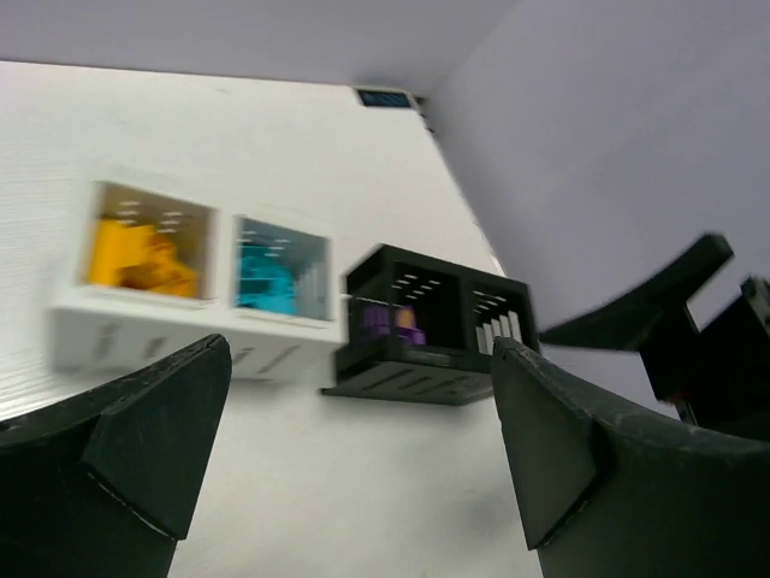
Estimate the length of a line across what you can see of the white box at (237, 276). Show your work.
Actual size ≈ 18.4 cm
Endpoints: (61, 267), (338, 282)
Size in the image = √((338 - 61)² + (282 - 267)²) = 277 px
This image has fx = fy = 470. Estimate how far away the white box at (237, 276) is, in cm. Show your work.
Depth = focal length · actual size / size in the image = 470 · 18.4 / 277 = 31.2 cm
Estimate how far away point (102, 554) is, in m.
0.082
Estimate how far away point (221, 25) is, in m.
0.501
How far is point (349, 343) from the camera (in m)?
0.455
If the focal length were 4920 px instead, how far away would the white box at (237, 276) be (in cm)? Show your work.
Depth = focal length · actual size / size in the image = 4920 · 18.4 / 277 = 326.8 cm
